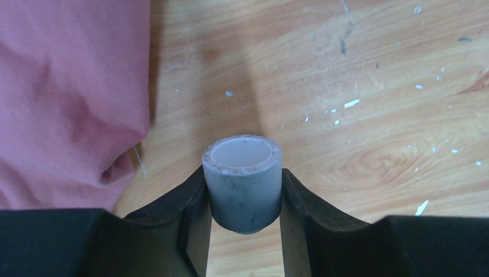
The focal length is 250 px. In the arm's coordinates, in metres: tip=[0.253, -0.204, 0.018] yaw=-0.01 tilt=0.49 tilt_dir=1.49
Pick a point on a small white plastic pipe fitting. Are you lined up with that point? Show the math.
Small white plastic pipe fitting: pixel (242, 184)
Where the gripper would land: (247, 172)
Offset right in the picture ≈ -0.003 m
Offset up in the picture ≈ 0.021 m, after correcting for the viewing angle (in raw pixels, the point is below the landing spot)
Picture right, in the arm's axes = (cos(yaw), sin(yaw)) = (cos(-0.01), sin(-0.01)) = (1.000, -0.010)
Picture up, in the arm's axes = (-sin(yaw), cos(yaw)) = (0.010, 1.000)
Move = offset right × picture right + offset up × picture up = -0.003 × (1.000, -0.010) + 0.021 × (0.010, 1.000) = (-0.003, 0.021) m
New position = tip + move = (0.253, -0.204) + (-0.003, 0.021) = (0.250, -0.183) m
Distance to move = √((-0.003)² + 0.021²) = 0.021 m
Lined up (within 0.02 m)? 0.021 ≥ 0.02, so no
